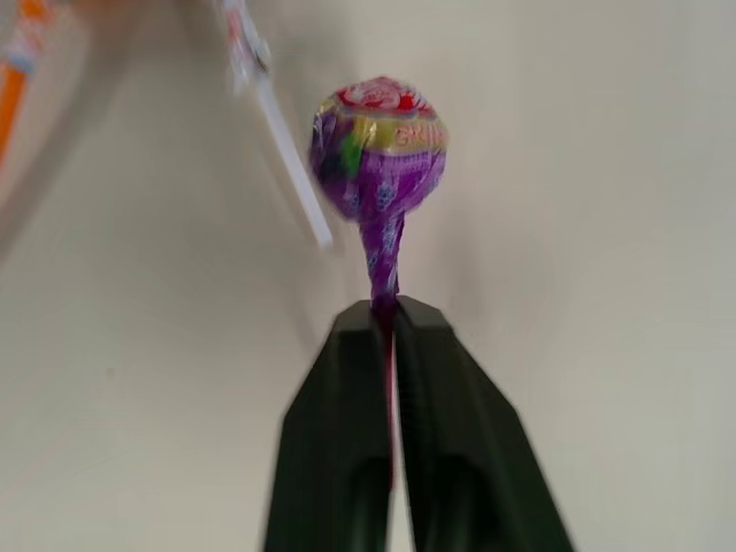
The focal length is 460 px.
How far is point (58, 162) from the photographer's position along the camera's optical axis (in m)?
0.126

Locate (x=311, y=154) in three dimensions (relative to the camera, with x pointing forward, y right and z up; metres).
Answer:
(0.099, -0.011, 0.026)

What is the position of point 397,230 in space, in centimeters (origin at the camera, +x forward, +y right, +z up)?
(9.7, 0.8, 0.9)

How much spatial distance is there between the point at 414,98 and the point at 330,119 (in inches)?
0.74

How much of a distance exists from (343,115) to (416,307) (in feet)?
0.137

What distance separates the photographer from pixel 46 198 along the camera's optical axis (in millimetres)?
127

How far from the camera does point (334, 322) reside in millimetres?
88

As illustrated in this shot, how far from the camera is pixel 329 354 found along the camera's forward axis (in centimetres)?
7.6

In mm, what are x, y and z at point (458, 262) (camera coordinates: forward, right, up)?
(123, 26, 3)

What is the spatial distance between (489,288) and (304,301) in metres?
0.051

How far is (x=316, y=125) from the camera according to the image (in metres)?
0.097

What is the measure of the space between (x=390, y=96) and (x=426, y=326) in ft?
0.162

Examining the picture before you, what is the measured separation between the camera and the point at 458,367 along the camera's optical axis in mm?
73

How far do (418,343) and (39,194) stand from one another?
0.117 meters

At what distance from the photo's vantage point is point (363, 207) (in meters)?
0.092

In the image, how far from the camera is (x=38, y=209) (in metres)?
0.127

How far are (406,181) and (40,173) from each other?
0.106 m

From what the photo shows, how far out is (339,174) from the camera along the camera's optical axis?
92 millimetres
